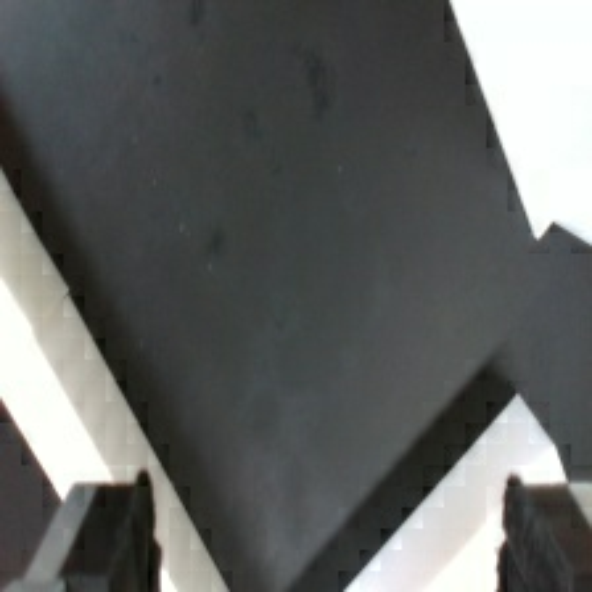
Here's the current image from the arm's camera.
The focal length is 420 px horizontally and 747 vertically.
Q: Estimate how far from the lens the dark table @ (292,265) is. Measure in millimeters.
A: 192 millimeters.
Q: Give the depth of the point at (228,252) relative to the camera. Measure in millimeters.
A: 189 millimeters.
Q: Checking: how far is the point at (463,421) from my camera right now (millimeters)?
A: 209 millimeters.
